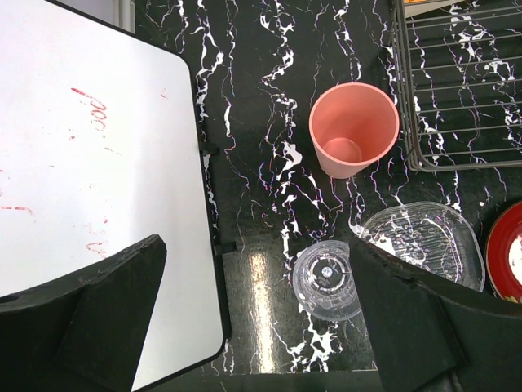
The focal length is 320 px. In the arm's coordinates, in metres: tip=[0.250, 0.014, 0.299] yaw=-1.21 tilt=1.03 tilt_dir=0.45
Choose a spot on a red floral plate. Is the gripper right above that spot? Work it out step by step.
Red floral plate: pixel (504, 241)
Spot straight below the gripper: (290, 246)
Offset right in the image: about 0.257 m
Offset up in the image: about 0.008 m
Image right, in the arm's axes = (cos(yaw), sin(yaw)) = (cos(-1.21), sin(-1.21)) = (0.353, -0.936)
Image up, in the arm's axes = (-sin(yaw), cos(yaw)) = (0.936, 0.353)
Move = offset right * image right + offset up * image up = 0.257 * (0.353, -0.936) + 0.008 * (0.936, 0.353) = (0.098, -0.238) m
Target = tip + move = (0.250, 0.014) + (0.098, -0.238) = (0.348, -0.224) m
Length of the move = sqrt(0.098^2 + (-0.238)^2) = 0.257 m
Lined up (within 0.02 m)? 0.257 >= 0.02, so no
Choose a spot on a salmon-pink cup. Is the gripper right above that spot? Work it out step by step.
Salmon-pink cup: pixel (354, 118)
Spot straight below the gripper: (290, 246)
Offset right in the image: about 0.081 m
Offset up in the image: about 0.153 m
Image right, in the arm's axes = (cos(yaw), sin(yaw)) = (cos(-1.21), sin(-1.21)) = (0.353, -0.936)
Image up, in the arm's axes = (-sin(yaw), cos(yaw)) = (0.936, 0.353)
Move = offset right * image right + offset up * image up = 0.081 * (0.353, -0.936) + 0.153 * (0.936, 0.353) = (0.172, -0.022) m
Target = tip + move = (0.250, 0.014) + (0.172, -0.022) = (0.422, -0.008) m
Length of the move = sqrt(0.172^2 + (-0.022)^2) = 0.173 m
Lined up (within 0.02 m)? 0.173 >= 0.02, so no
